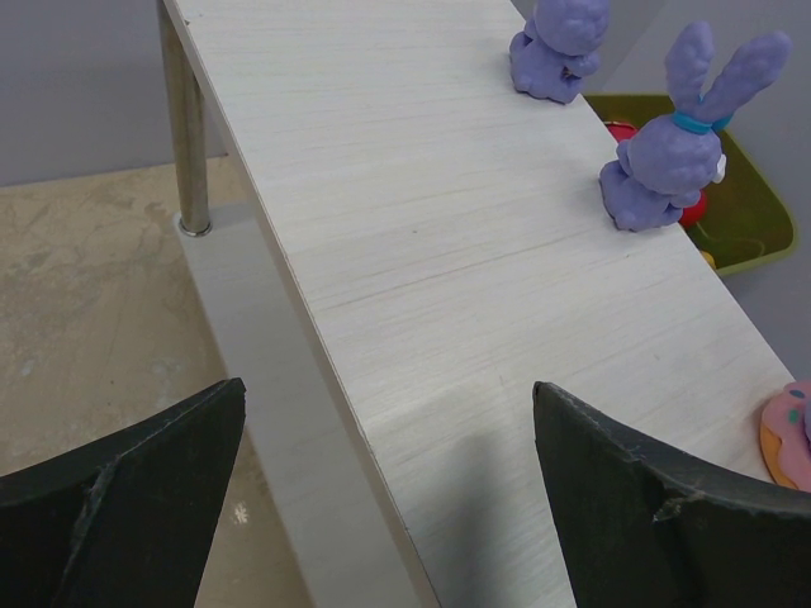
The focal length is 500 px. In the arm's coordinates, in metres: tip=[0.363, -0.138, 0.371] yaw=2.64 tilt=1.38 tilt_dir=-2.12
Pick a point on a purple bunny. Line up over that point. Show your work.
Purple bunny: pixel (674, 157)
Where the gripper would land: (377, 402)
Gap right in the image: about 0.108 m
Gap up in the image: about 0.099 m
Image right, in the arm's axes = (cos(yaw), sin(yaw)) = (cos(2.64), sin(2.64)) = (-0.877, 0.481)
Image up, in the arm's axes = (-sin(yaw), cos(yaw)) = (-0.481, -0.877)
Move = gap right * image right + gap up * image up = 0.108 * (-0.877, 0.481) + 0.099 * (-0.481, -0.877) = (-0.142, -0.035) m
New position = tip + move = (0.363, -0.138) + (-0.142, -0.035) = (0.221, -0.173) m
Distance to move = sqrt((-0.142)^2 + (-0.035)^2) = 0.146 m
Lined up already (within 0.02 m)? 0.146 >= 0.02, so no
